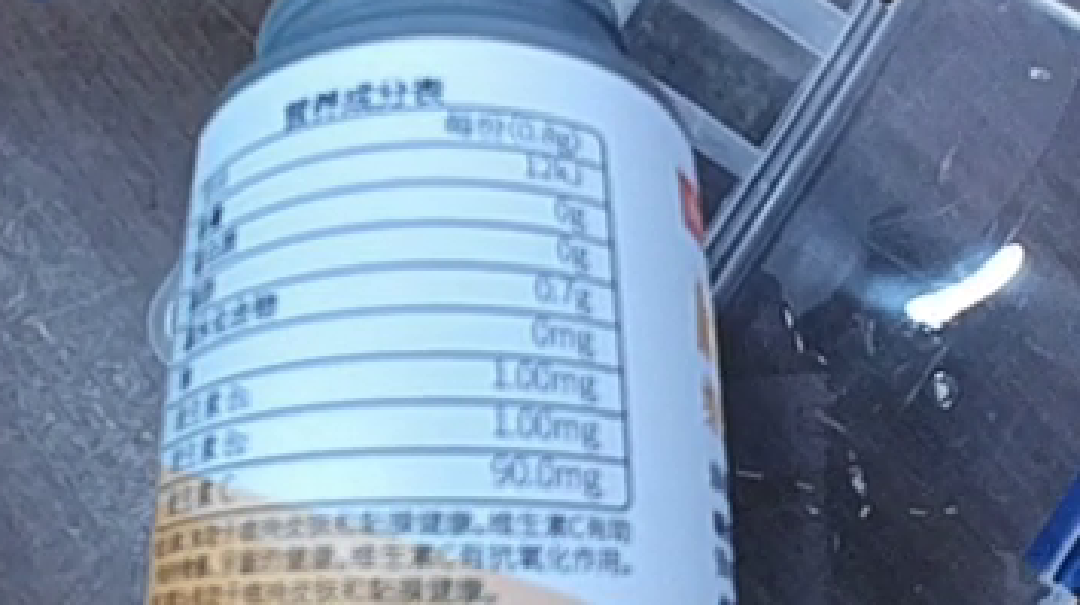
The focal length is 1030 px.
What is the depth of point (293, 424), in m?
0.07
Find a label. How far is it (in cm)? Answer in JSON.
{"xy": [442, 430], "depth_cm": 7.0}
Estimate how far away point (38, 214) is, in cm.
17.9
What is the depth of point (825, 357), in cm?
15.3
